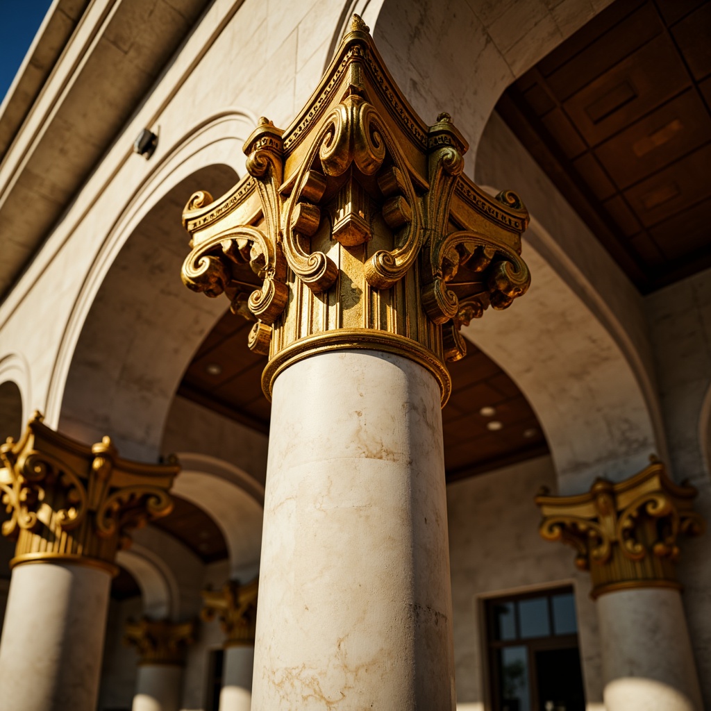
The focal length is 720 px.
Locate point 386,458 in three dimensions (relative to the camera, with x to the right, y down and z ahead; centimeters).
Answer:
(10, 35, 243)

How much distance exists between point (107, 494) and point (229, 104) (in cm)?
292

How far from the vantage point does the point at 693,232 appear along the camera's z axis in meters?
6.83

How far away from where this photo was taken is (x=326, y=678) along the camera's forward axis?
6.94ft

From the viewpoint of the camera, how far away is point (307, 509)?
7.82 feet

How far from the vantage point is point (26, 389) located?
257 inches

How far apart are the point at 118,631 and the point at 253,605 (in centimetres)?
855

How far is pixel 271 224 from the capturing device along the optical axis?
10.5ft

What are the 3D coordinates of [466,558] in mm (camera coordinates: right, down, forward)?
(1543, 2811, 10000)

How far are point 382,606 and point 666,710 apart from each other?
4.14 m

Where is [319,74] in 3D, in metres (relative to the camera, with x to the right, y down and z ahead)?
(-0.18, -1.43, 3.68)

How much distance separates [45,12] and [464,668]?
28.6ft

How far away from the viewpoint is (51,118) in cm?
635

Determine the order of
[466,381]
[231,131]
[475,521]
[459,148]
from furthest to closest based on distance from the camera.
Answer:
1. [475,521]
2. [466,381]
3. [231,131]
4. [459,148]

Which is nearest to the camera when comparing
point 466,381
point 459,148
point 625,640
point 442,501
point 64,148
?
point 442,501

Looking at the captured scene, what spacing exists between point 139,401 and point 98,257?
1.23m

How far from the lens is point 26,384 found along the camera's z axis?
6.55m

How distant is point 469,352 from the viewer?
26.0 feet

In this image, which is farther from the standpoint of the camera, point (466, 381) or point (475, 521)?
point (475, 521)

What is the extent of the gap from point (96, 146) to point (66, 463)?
10.3 feet

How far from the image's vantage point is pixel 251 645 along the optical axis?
382 inches

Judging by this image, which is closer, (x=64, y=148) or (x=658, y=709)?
(x=658, y=709)

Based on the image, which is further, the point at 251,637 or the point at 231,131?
the point at 251,637
